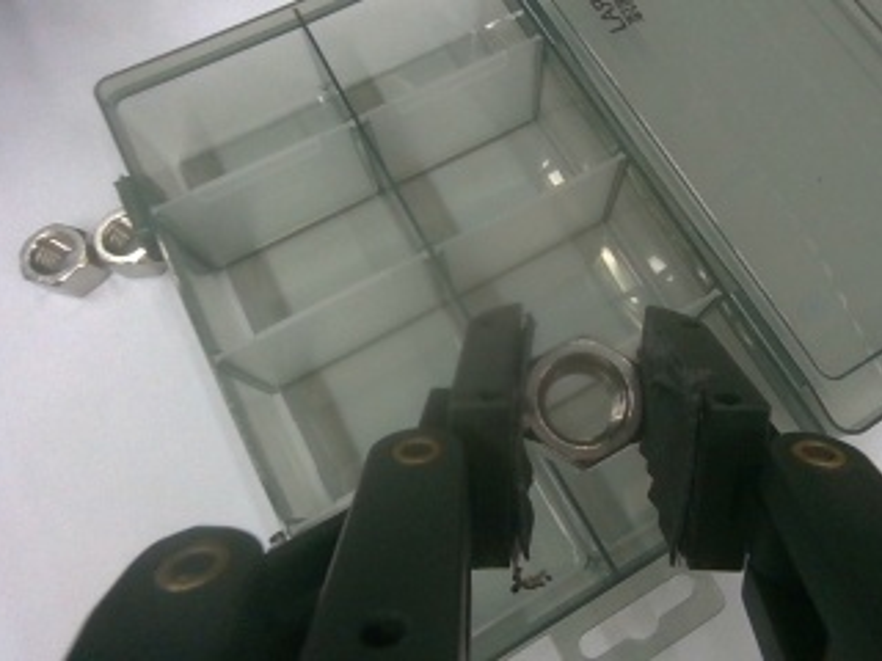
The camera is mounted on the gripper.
Planning a pinch grasp: is the steel nut seen at [59, 260] narrower than the 0.04 m finger gap? Write 1 for yes and 0 for no.
1
What distance is the steel nut seen at [59, 260] from the camera at?
Roughly 0.200 m from the viewpoint.
